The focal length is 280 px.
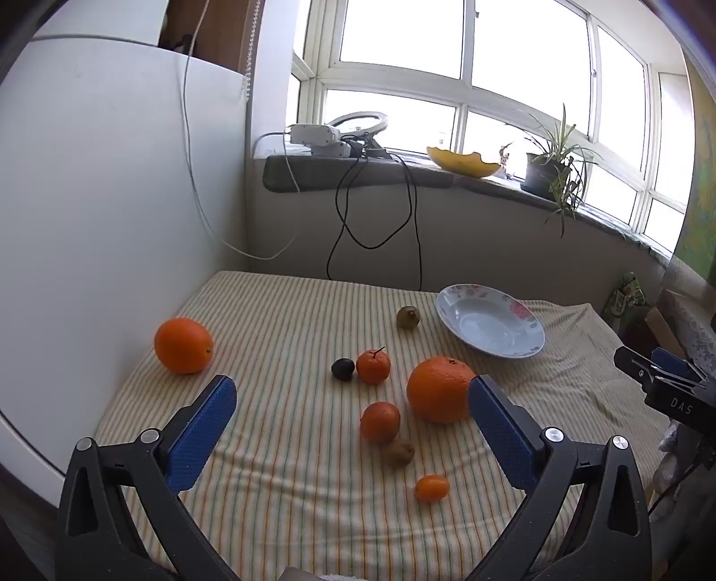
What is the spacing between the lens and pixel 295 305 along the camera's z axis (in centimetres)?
40.0

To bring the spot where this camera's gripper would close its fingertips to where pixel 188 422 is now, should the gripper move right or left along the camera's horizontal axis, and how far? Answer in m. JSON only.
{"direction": "left", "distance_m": 0.052}

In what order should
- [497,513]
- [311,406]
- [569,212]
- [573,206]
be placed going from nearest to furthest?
1. [497,513]
2. [311,406]
3. [573,206]
4. [569,212]

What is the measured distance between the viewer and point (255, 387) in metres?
0.268

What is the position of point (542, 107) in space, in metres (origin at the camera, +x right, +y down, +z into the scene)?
(1.035, -1.042, 0.955)

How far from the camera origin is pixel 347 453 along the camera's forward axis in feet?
0.706

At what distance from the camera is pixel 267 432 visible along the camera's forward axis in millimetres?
225

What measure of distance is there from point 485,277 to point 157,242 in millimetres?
703

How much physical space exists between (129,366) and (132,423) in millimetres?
89

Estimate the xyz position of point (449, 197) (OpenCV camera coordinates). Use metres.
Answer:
(0.212, -0.220, 0.554)

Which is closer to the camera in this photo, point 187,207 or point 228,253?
point 187,207

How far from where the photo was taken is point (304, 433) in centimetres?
22.9

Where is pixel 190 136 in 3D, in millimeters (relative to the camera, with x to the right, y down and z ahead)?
(-248, -246, 314)

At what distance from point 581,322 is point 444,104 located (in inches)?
45.26

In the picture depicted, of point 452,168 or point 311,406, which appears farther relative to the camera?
point 452,168

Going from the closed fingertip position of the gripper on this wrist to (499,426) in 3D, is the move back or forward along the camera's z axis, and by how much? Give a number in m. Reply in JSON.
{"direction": "back", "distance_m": 0.055}

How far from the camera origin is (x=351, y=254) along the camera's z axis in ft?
2.076

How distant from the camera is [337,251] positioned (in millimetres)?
631

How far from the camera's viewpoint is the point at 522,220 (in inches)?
22.28

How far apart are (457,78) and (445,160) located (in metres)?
0.876

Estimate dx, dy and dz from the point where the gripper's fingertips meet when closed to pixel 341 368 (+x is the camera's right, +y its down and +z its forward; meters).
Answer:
(-0.012, 0.041, 0.159)

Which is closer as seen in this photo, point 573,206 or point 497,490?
point 497,490

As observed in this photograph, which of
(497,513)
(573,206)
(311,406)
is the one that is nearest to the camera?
(497,513)

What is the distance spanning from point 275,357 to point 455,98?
133.9 centimetres

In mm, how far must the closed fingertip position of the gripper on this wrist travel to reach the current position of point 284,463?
140

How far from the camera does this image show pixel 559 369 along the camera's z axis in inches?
12.20

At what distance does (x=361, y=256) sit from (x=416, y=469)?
499 millimetres
